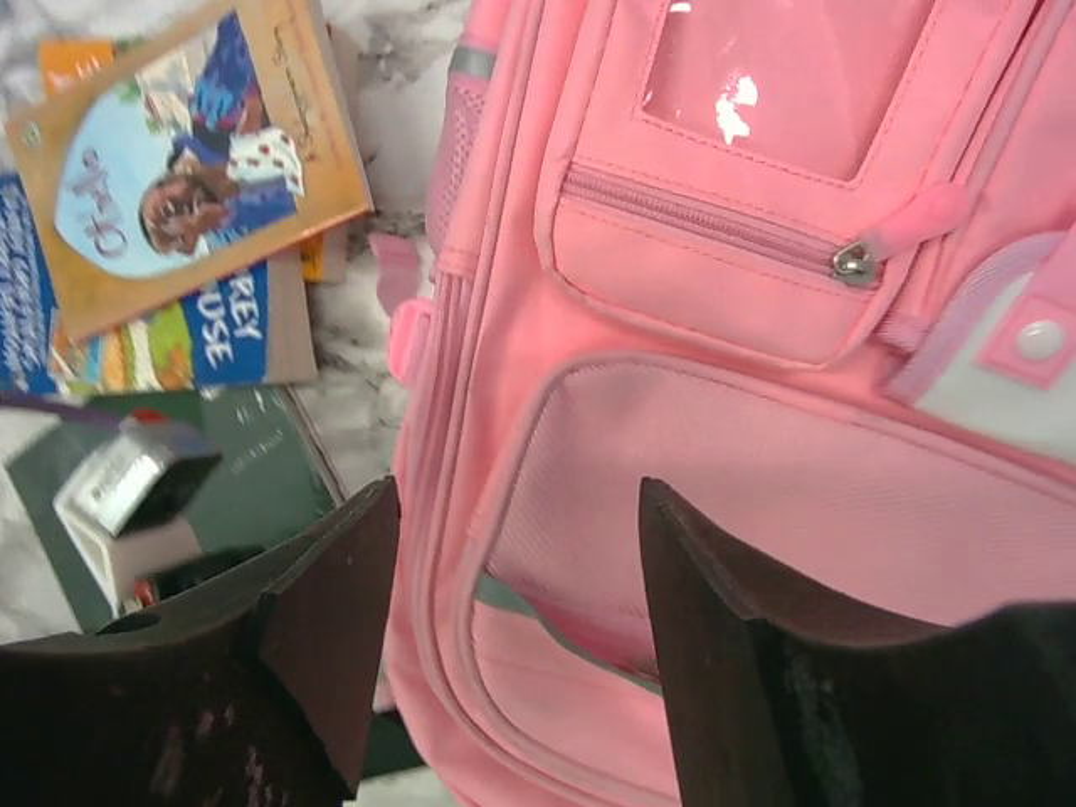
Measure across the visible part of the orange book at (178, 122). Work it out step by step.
Actual size ≈ 12.7 cm
Opposite edges: (154, 39), (224, 274)
Size in the image = √((224 - 154)² + (274 - 39)²) = 245 px
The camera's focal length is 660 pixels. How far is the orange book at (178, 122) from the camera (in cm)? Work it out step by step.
Depth = focal length · actual size / size in the image = 660 · 12.7 / 245 = 34.2 cm
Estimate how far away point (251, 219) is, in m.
0.321
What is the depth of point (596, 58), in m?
0.198
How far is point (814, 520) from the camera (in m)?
0.227
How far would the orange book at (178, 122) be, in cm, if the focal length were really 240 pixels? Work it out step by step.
Depth = focal length · actual size / size in the image = 240 · 12.7 / 245 = 12.4 cm
